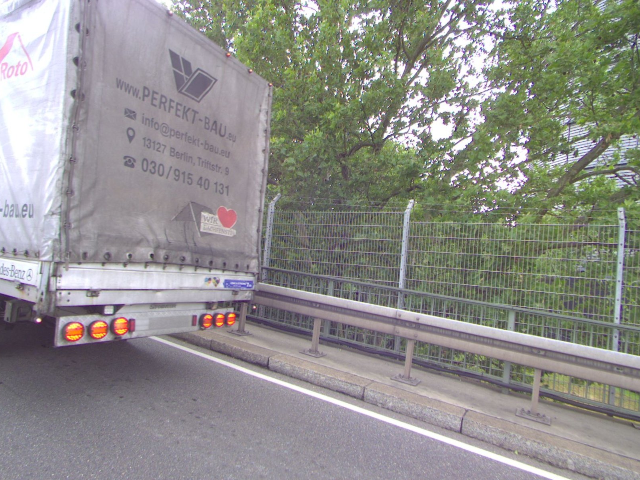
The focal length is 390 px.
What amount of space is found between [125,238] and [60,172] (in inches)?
25.2

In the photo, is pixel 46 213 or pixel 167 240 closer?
pixel 46 213

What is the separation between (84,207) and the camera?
109 inches

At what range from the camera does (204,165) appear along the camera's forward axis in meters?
3.90

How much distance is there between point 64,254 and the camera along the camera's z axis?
2.63 meters

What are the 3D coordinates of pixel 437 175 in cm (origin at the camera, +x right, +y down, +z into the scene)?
(238, -127, 809)

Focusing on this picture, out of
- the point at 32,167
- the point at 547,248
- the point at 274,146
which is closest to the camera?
the point at 32,167

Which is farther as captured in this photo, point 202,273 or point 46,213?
point 202,273

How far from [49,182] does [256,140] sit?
219cm

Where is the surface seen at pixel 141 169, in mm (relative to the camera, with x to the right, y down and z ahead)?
(-1475, -561, 3253)

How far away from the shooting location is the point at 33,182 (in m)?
2.84

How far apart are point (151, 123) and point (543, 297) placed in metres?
5.18

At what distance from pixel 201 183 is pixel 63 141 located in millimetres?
1309

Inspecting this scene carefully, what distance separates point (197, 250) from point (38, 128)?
1495mm

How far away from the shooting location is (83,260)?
2.69m

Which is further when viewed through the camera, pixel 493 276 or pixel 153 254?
pixel 493 276

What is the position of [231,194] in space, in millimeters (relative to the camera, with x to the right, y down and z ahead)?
(-944, -463, 4164)

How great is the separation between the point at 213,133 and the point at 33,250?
6.15 ft

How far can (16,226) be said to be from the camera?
9.74 feet

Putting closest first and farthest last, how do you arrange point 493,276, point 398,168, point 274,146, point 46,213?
point 46,213 < point 274,146 < point 493,276 < point 398,168

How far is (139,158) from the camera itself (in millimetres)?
3160

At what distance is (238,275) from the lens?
421 centimetres

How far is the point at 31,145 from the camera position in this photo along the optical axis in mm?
2917
